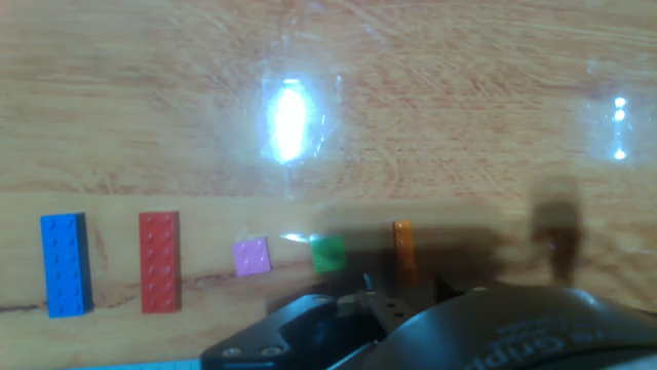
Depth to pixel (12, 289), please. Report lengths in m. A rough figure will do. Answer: Approx. 0.23 m
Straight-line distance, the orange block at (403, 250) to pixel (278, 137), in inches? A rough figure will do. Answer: Approx. 3 in
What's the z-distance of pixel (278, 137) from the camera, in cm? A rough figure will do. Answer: Approx. 23 cm
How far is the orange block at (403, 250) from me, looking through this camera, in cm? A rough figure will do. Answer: Approx. 24 cm
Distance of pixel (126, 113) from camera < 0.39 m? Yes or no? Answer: Yes
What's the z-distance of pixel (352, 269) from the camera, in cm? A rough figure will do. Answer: Approx. 24 cm
